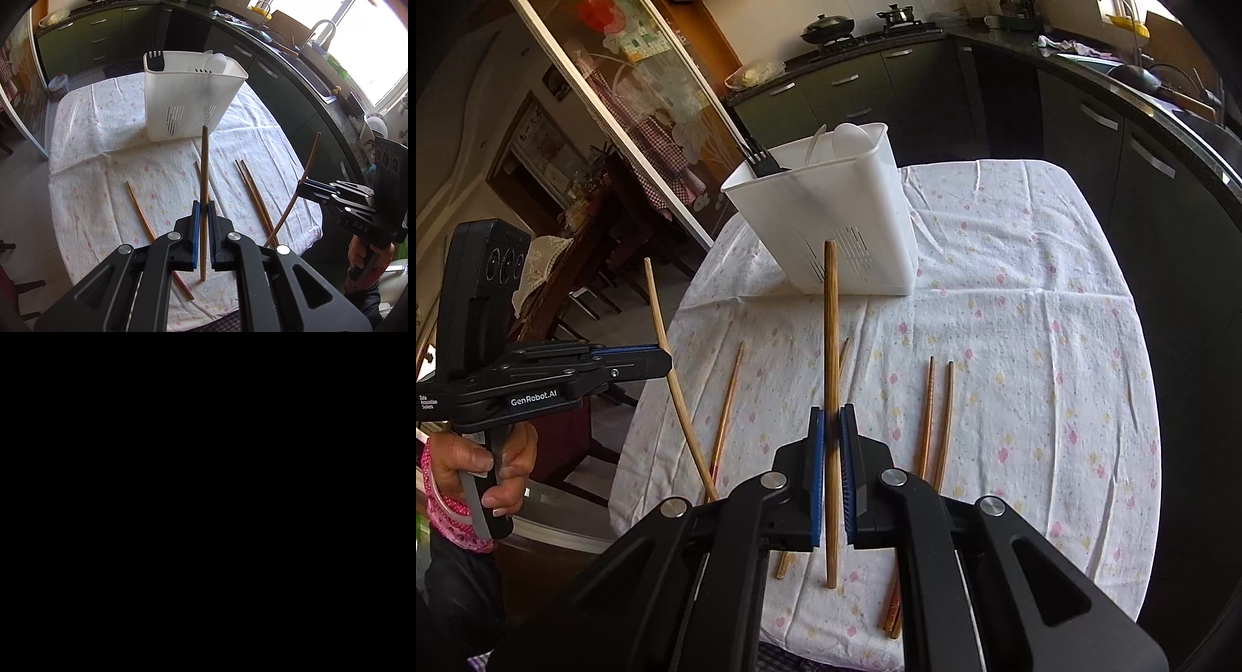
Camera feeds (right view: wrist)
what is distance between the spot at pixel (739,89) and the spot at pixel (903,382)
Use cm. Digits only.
192.2
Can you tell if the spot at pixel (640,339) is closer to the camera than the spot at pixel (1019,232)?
no
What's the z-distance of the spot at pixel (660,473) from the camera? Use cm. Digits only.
31.3
